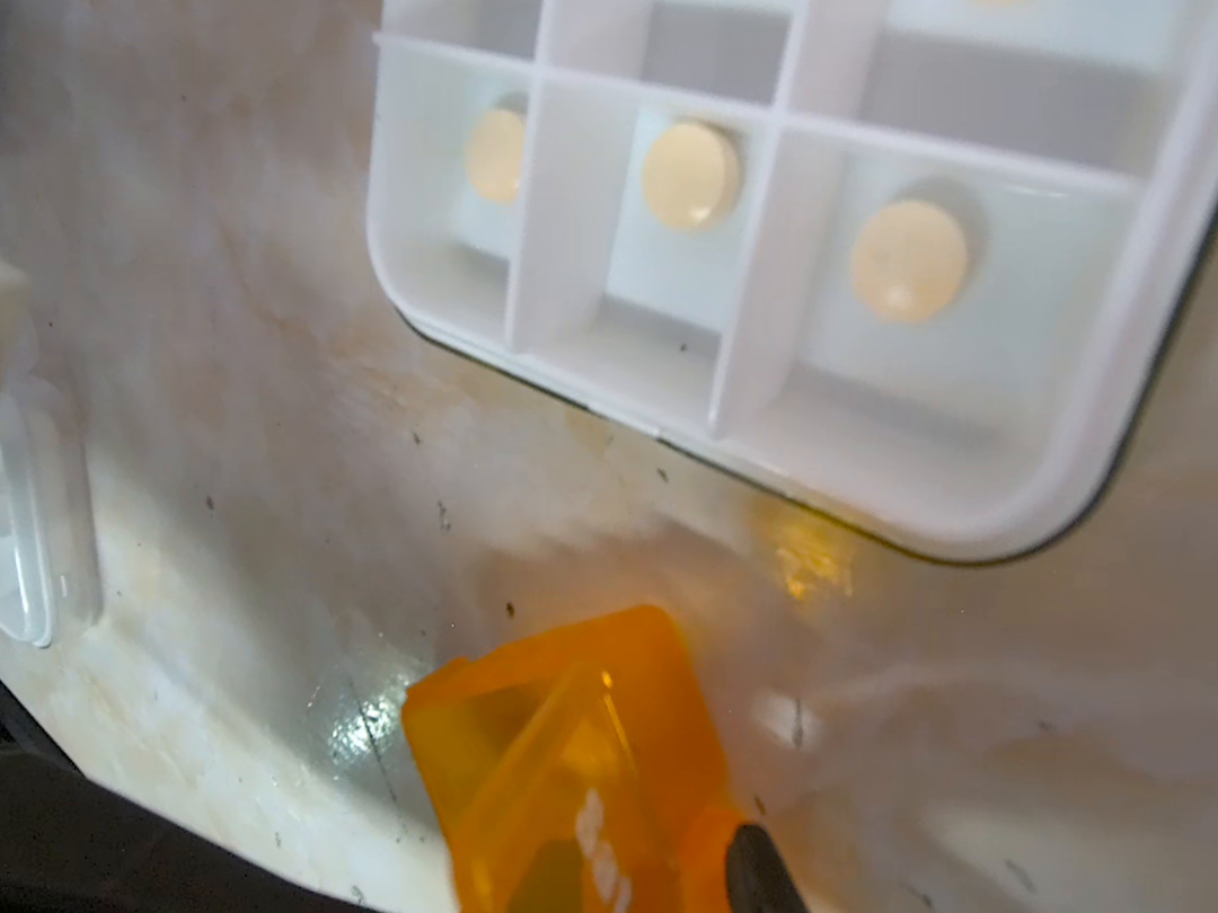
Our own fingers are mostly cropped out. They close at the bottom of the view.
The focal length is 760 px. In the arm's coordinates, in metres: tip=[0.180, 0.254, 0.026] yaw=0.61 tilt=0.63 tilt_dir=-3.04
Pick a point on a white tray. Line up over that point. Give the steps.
White tray: at (1064, 113)
Where the gripper would land: (660, 889)
Error right in the picture: about 0.037 m
Error up in the picture: about 0.084 m
Picture right, in the arm's axes = (cos(yaw), sin(yaw)) = (cos(0.61), sin(0.61)) = (0.820, 0.573)
Picture up, in the arm's axes = (-sin(yaw), cos(yaw)) = (-0.573, 0.820)
Move = error right * picture right + error up * picture up = 0.037 * (0.820, 0.573) + 0.084 * (-0.573, 0.820) = (-0.018, 0.090) m
Goal = tip + move = (0.180, 0.254) + (-0.018, 0.090) = (0.162, 0.344) m
Distance to move = sqrt((-0.018)^2 + 0.090^2) = 0.092 m
Lined up before moving (within 0.02 m)? 0.092 >= 0.02, so no
